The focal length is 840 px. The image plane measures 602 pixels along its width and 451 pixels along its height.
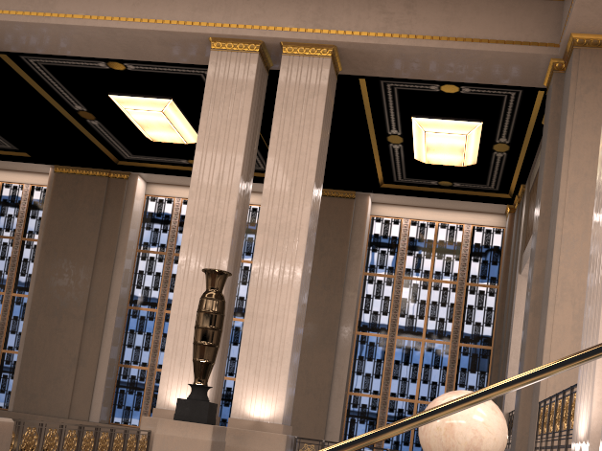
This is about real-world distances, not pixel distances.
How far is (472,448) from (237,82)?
8.59 metres

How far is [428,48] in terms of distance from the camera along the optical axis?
11.8 metres

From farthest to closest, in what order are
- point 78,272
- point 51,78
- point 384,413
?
point 78,272 > point 384,413 > point 51,78

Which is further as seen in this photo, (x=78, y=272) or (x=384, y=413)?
(x=78, y=272)

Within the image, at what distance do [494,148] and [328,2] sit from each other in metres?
4.80

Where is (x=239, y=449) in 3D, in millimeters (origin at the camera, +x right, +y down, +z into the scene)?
(-795, 2858, 10560)

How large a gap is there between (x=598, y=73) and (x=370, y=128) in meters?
5.14

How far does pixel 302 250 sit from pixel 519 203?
7323 millimetres

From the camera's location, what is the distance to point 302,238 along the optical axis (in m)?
11.5

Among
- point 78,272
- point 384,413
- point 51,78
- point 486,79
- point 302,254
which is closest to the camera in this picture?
point 302,254

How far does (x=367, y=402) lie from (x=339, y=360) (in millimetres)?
1174

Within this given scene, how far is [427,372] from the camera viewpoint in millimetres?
17945

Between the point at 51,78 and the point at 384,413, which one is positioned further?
the point at 384,413

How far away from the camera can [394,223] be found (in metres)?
18.9

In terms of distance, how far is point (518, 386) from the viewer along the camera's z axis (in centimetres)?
370

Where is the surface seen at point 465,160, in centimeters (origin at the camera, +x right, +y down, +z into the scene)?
(300, -117, 1564)

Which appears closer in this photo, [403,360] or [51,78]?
[51,78]

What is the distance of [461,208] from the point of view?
18620 mm

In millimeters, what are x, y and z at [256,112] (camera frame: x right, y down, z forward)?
(-632, -1593, 12421)

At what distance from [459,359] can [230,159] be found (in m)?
8.31

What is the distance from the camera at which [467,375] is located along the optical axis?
58.4 feet

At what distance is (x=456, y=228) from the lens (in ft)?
61.3

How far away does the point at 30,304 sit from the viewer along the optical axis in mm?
19125
